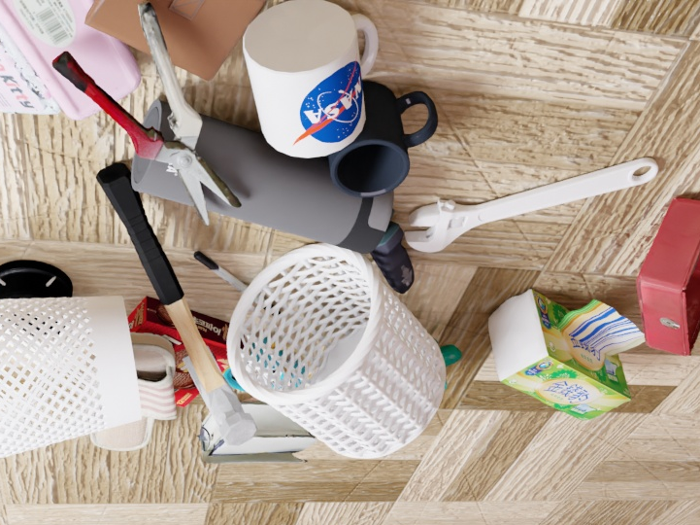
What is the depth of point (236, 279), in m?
1.02
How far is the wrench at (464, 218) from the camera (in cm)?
95.3
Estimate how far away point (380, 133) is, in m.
0.77
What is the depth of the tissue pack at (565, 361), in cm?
112.6
